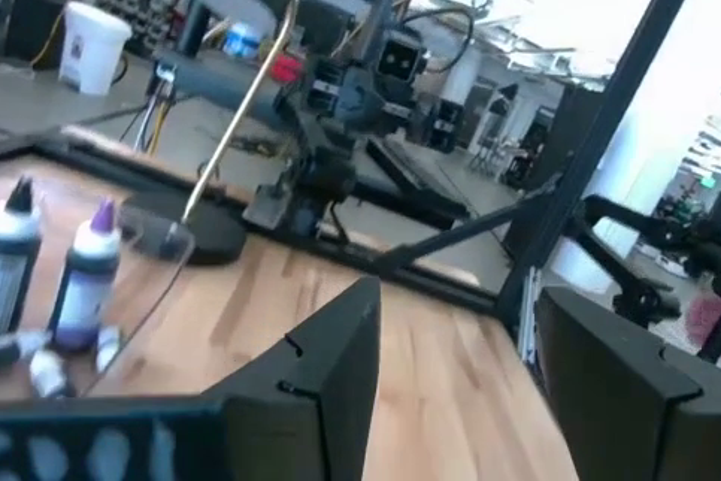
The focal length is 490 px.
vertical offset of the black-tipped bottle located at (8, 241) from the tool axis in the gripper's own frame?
down by 71 millimeters
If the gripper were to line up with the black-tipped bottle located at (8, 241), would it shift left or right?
left
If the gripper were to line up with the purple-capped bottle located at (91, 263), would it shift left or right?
left
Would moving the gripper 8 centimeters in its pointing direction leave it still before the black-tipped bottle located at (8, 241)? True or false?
true
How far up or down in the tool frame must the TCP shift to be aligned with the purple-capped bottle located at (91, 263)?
down by 95 millimeters
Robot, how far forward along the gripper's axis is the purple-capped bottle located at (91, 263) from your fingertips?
217 millimeters
